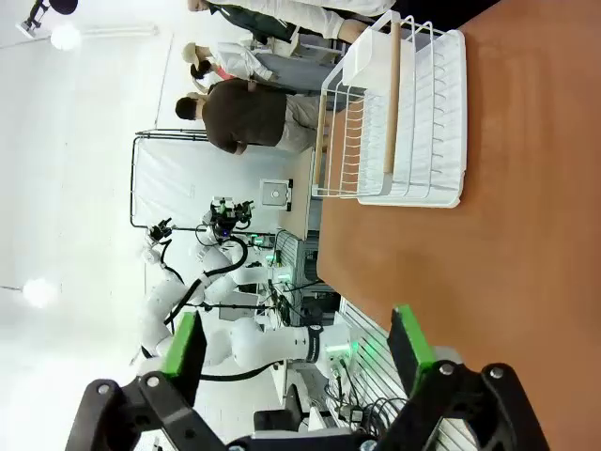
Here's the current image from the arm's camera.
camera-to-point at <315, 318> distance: 2.48 meters
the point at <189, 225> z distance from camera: 3.57 meters
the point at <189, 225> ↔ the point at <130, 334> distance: 2.06 meters
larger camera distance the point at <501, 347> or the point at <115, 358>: the point at <115, 358>
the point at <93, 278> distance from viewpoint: 4.06 meters
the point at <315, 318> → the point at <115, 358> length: 3.49 meters
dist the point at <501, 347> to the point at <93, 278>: 4.86 meters
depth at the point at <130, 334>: 4.24 meters
